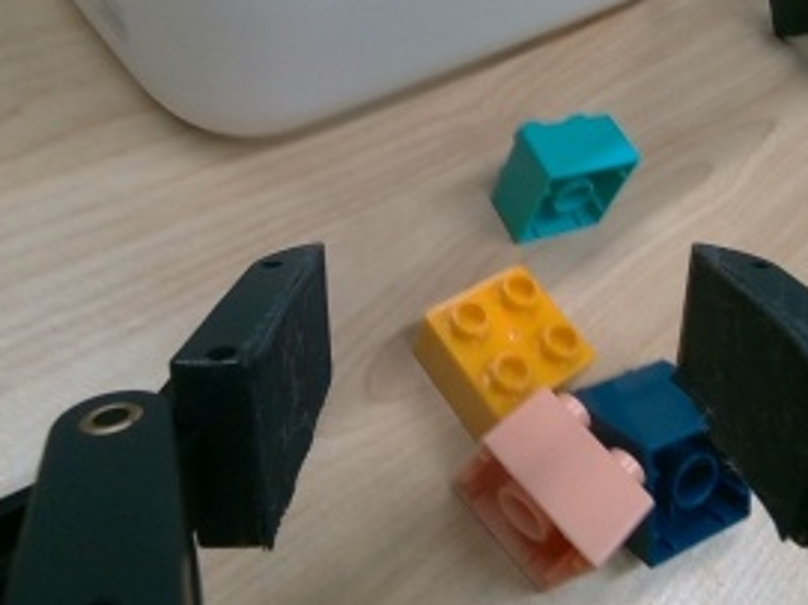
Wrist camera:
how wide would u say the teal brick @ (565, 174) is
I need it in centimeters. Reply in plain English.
About 4.4 cm.
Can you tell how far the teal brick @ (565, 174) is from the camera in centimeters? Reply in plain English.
17.5 cm, roughly.
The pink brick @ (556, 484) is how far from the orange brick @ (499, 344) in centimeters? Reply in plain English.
Straight line: 3.9 cm.
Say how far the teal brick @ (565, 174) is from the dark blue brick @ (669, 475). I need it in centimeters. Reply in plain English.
Somewhere around 8.0 cm.
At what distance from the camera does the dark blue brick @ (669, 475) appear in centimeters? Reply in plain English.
14.2 cm or so.
